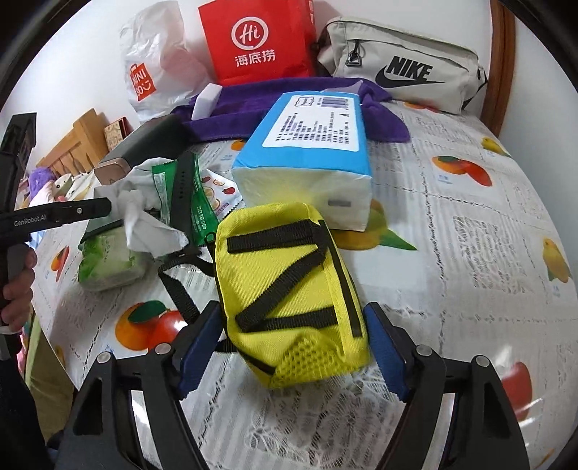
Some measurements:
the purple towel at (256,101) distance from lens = 36.3 cm
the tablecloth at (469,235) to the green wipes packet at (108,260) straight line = 29.9 cm
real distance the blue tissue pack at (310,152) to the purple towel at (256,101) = 33.4 cm
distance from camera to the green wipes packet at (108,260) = 13.3 cm
